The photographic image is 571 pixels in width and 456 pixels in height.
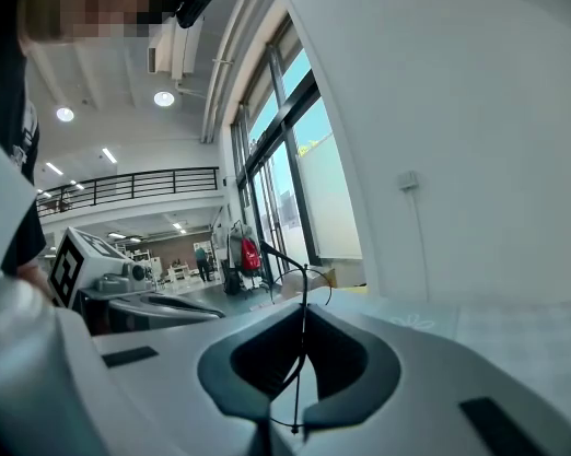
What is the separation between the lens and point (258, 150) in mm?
2692

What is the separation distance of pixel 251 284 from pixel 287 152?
2.377 meters

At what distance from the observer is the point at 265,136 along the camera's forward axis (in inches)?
94.13

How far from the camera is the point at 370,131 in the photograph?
2.642ft

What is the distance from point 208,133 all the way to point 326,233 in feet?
16.312

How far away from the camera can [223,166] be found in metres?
4.270

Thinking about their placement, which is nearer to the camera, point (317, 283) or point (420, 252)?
point (420, 252)

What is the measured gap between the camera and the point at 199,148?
183.70 inches

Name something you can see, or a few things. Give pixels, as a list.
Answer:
- glasses (293,277)

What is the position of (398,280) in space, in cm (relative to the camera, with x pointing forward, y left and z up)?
(79.5, -64.5, -31.1)

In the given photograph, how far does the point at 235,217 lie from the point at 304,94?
3.179 m

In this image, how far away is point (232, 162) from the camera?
4216 mm

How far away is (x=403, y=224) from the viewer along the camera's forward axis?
0.741 meters

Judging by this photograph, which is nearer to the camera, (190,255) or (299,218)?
(299,218)

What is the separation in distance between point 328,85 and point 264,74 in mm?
2933

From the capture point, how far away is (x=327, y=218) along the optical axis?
1754 mm

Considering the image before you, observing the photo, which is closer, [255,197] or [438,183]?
[438,183]

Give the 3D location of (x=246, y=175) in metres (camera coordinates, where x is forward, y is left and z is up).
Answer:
(3.425, 0.841, 1.112)
